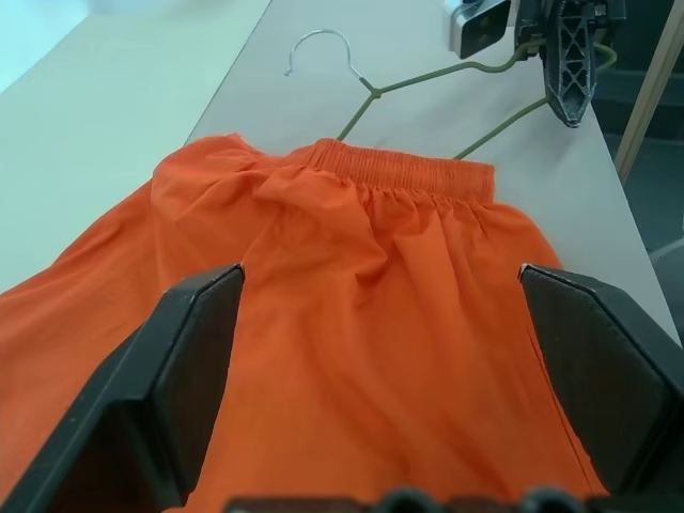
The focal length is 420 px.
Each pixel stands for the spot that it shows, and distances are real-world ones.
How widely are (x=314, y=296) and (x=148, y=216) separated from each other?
165 millimetres

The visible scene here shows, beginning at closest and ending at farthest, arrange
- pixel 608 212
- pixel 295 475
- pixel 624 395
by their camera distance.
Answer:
pixel 624 395
pixel 295 475
pixel 608 212

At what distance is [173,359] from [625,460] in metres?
0.074

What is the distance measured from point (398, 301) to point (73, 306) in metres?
0.239

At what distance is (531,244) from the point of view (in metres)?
0.266

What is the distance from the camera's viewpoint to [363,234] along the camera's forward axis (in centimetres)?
28.6

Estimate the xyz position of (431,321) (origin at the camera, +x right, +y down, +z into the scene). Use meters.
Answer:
(0.052, 0.038, 0.245)

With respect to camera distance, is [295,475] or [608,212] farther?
[608,212]

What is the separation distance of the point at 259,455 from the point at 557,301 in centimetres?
19.1

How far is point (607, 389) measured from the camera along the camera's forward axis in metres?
0.072

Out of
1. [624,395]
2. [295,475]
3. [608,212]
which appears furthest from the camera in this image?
[608,212]

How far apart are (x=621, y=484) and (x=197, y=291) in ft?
0.264

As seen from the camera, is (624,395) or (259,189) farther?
(259,189)

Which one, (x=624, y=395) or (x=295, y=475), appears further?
(x=295, y=475)

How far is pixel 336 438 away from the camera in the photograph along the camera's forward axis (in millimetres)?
221

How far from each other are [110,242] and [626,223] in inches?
15.10

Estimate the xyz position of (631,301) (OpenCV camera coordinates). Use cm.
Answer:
(5.2, 0.8, 7.5)

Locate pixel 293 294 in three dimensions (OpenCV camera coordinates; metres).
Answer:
(-0.032, 0.025, 0.278)

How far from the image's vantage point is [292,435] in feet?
0.744

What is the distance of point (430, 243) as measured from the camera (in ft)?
0.906

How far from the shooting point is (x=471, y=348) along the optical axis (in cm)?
23.2

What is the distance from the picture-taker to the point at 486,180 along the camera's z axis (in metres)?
0.298

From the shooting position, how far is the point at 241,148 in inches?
14.10
